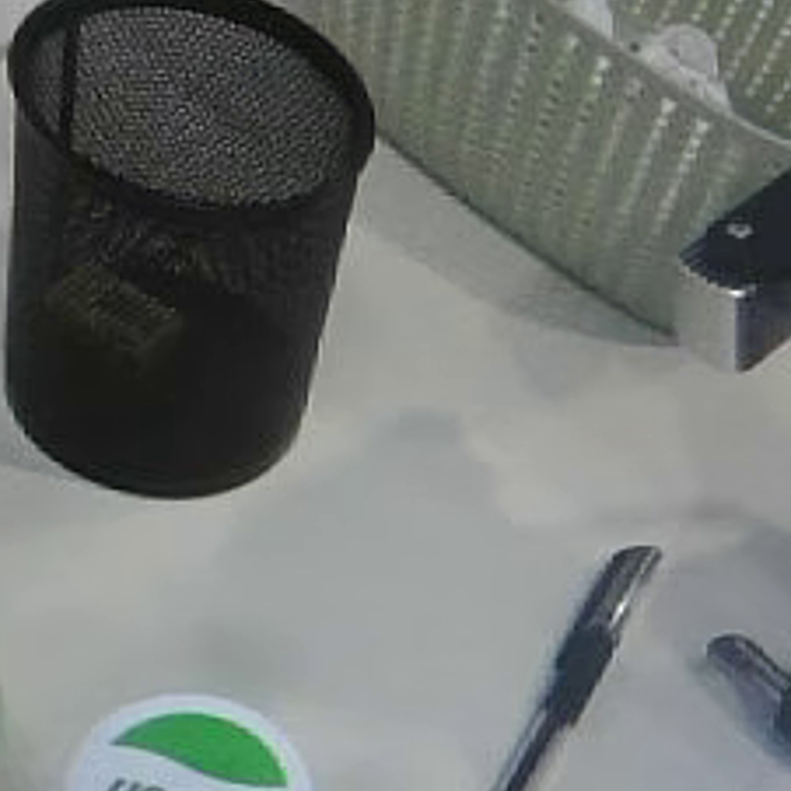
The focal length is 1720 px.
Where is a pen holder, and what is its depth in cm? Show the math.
Location: (176, 232)
Edge pixels: (13, 235), (345, 240)
Size in the image = sqrt((345 - 13)**2 + (240 - 235)**2) = 332 px
Real size ~ 7.8 cm
Distance = focal length * real size / size in the image = 1720 * 7.8 / 332 = 40.4 cm
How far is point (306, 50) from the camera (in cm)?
43.6
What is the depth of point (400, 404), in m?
0.511
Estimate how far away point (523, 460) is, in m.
0.514
